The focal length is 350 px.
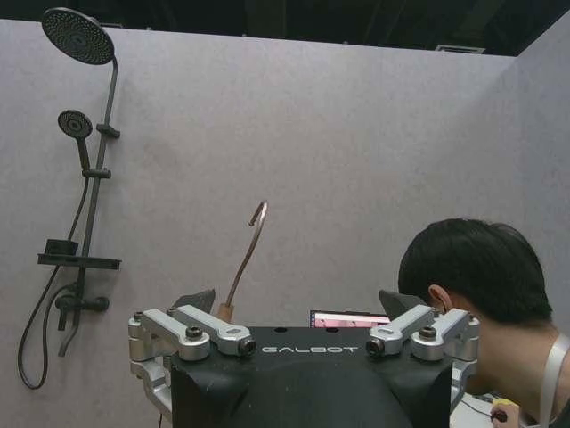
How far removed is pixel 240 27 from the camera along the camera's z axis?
158.57 inches

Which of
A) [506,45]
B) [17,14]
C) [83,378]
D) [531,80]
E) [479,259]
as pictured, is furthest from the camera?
[506,45]

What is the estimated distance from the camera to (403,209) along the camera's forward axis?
148.9cm

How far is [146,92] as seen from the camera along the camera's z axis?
5.111 ft

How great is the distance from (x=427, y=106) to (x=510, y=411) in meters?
1.204

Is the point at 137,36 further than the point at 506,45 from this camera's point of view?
No

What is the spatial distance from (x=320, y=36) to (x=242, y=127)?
3.069 meters

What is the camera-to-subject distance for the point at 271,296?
1.423 metres

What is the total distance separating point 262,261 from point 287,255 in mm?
106

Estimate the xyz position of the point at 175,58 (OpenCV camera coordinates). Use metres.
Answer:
(-0.481, -0.721, 1.586)

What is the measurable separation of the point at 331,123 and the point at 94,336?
133.0 cm

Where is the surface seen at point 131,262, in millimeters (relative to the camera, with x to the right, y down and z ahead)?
(-619, 193, 1436)

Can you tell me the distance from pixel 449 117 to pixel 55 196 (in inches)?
69.22

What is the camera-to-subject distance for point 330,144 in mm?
1531

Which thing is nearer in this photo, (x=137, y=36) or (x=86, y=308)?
(x=86, y=308)

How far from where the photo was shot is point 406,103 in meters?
1.568

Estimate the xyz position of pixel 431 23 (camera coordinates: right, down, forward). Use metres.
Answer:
(1.625, -2.078, 3.733)

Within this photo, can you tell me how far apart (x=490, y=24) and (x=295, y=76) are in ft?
12.173

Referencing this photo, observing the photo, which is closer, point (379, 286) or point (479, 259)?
point (479, 259)

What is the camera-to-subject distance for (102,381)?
135.9cm

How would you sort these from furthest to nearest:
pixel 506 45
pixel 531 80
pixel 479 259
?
1. pixel 506 45
2. pixel 531 80
3. pixel 479 259

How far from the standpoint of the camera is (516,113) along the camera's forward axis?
1568mm

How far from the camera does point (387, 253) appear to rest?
4.781 feet
